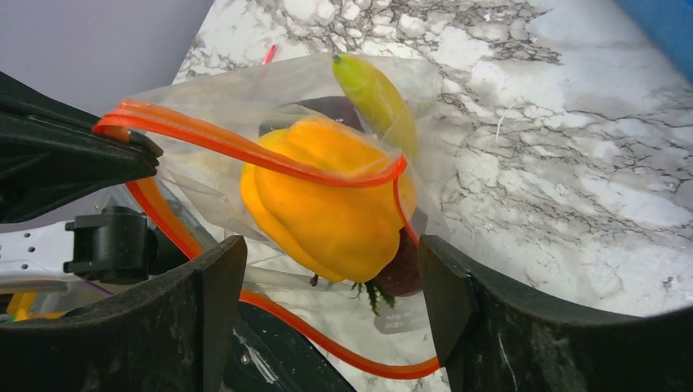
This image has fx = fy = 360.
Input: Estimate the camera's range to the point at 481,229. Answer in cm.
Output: Maybe 33.2 centimeters.
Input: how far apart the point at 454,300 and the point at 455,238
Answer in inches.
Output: Looks like 9.9 inches.
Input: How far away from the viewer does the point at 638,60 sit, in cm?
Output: Approximately 29.3 centimeters.
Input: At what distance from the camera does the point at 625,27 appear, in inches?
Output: Looks like 11.8 inches.
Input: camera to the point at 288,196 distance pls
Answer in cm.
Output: 16.8 centimeters or so.
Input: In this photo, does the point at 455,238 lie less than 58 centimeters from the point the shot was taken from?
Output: yes
